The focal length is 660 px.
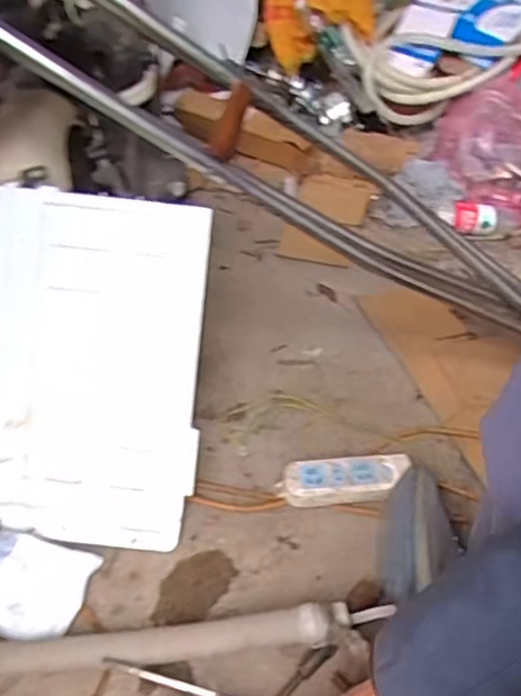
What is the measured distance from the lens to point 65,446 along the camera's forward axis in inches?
31.04

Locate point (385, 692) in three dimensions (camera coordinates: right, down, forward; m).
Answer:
(0.089, 0.243, 0.478)

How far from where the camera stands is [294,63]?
1553 millimetres

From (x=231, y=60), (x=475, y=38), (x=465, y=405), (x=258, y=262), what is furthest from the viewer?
(x=231, y=60)

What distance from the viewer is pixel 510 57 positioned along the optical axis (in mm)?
1366

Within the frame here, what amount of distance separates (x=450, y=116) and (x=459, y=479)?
0.901 m

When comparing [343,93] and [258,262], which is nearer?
[258,262]

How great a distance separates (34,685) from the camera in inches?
26.68

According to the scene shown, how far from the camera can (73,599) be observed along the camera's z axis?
0.727m

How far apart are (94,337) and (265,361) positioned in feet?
1.082

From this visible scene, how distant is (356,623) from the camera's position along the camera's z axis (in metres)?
0.693

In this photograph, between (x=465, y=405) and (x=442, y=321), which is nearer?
(x=465, y=405)

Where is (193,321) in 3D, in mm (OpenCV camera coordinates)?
(-81, -33, 791)

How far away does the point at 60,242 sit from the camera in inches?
29.51

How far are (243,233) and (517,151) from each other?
0.579 meters

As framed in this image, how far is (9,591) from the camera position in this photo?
0.729 m

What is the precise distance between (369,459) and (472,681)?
43.2 centimetres

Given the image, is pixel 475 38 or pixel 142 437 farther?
pixel 475 38

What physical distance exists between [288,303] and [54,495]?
0.529 meters

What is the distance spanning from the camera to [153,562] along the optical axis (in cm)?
78.6

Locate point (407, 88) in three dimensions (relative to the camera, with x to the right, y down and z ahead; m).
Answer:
(0.328, -0.582, 1.458)

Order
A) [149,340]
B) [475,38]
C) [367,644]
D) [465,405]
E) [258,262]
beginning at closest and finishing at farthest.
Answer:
[367,644], [149,340], [465,405], [258,262], [475,38]

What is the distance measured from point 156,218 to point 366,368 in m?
0.435
